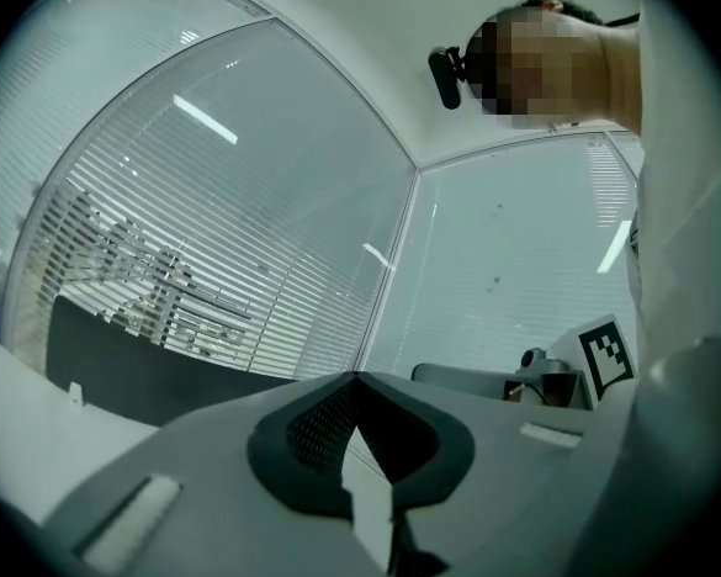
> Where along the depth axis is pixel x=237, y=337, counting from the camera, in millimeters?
471 millimeters
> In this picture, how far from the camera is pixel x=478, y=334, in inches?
22.0 inches
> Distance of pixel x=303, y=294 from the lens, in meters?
0.621 meters
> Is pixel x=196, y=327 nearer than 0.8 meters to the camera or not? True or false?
true
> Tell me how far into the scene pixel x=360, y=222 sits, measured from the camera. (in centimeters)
78.2 centimeters
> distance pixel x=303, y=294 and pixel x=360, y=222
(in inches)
15.7 inches
